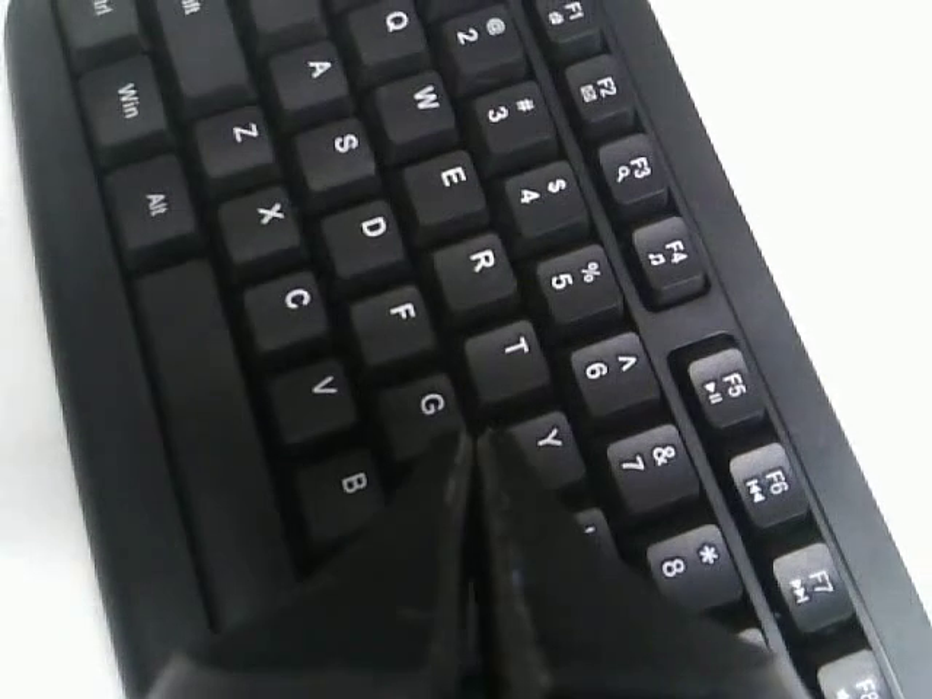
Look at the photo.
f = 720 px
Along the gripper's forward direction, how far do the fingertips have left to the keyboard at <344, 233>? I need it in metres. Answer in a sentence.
Moving straight along its axis, the tool tip reaches the level of the keyboard at <344, 233> after 0.042 metres.
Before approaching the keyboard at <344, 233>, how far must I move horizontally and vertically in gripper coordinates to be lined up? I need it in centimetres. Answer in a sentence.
To line the gripper up with the keyboard at <344, 233> in its own frame, it should move 2.6 centimetres to the left and 3.9 centimetres up.
